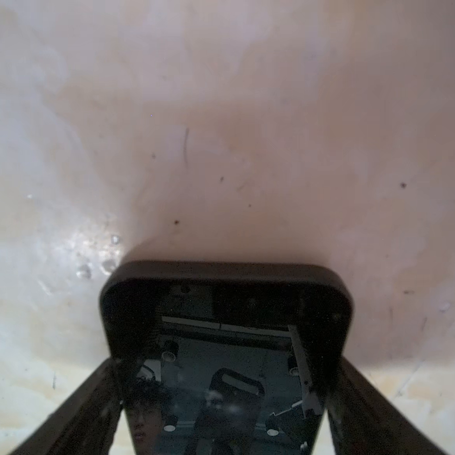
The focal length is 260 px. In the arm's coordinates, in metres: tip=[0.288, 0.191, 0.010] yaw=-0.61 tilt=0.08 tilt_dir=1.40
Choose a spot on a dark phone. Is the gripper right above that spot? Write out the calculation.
Dark phone: pixel (226, 337)
Where the gripper would land: (219, 378)
Gap right in the picture ~ 0.002 m
Gap up in the picture ~ 0.025 m
Picture right, in the arm's axes = (cos(yaw), sin(yaw)) = (cos(-0.61), sin(-0.61)) = (0.820, -0.573)
Picture up, in the arm's axes = (-sin(yaw), cos(yaw)) = (0.573, 0.820)
Move = gap right * picture right + gap up * picture up = 0.002 * (0.820, -0.573) + 0.025 * (0.573, 0.820) = (0.016, 0.019) m
Goal = tip + move = (0.288, 0.191) + (0.016, 0.019) = (0.304, 0.210) m
Length of the move = sqrt(0.016**2 + 0.019**2) = 0.025 m
Lined up (within 0.02 m)? 0.025 >= 0.02, so no
